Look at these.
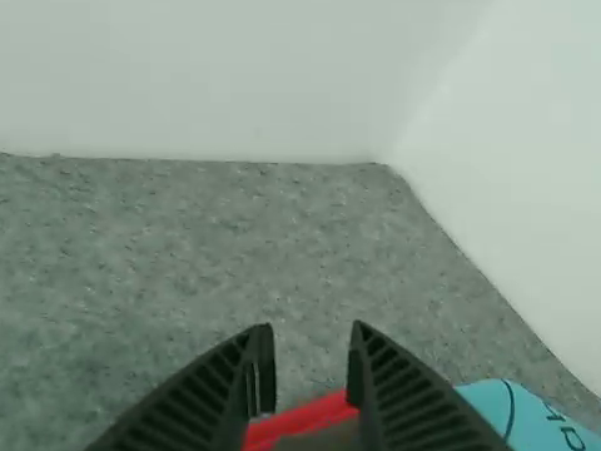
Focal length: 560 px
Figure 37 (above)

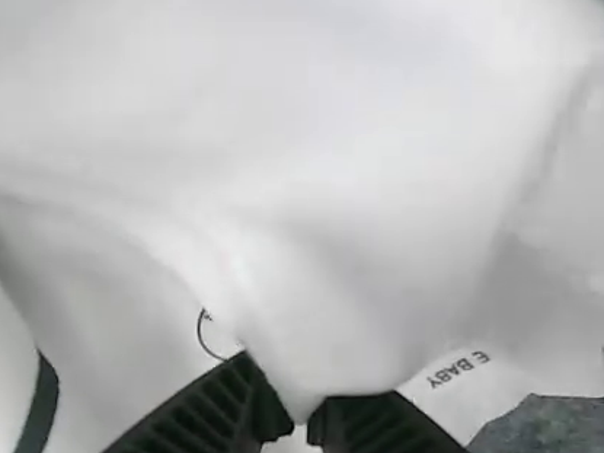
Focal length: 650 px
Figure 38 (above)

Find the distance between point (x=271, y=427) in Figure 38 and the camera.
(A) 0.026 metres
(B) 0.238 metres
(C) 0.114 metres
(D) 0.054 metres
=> C
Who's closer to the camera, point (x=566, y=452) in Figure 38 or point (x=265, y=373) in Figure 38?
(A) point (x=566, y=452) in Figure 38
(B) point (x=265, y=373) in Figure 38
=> B
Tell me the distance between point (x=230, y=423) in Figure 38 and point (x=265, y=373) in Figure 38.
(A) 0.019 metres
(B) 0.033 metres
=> A
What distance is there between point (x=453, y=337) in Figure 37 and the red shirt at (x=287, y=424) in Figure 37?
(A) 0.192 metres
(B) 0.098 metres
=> A
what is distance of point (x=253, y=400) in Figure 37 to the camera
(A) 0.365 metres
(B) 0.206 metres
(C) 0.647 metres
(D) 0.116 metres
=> D
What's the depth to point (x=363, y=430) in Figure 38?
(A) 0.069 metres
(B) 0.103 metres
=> B
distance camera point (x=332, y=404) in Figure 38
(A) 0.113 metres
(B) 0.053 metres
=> A
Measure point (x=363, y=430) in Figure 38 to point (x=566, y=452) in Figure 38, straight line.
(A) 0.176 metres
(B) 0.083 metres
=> B
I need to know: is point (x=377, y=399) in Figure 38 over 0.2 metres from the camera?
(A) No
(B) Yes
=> A
